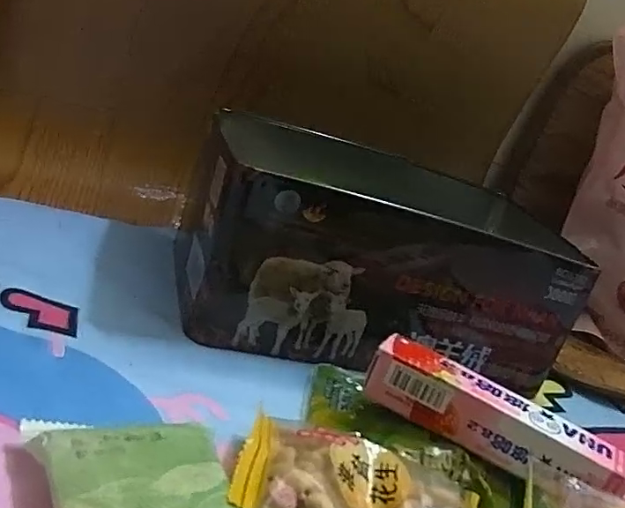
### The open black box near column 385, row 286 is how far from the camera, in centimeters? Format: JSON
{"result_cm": 29.8}

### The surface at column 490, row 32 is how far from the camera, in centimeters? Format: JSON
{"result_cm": 40.5}

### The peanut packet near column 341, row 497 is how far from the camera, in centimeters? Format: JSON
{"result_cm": 19.5}

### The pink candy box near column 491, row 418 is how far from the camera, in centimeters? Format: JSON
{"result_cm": 24.1}

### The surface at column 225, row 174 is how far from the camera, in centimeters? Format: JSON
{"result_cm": 28.2}

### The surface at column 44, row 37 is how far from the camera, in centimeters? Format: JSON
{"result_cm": 36.0}

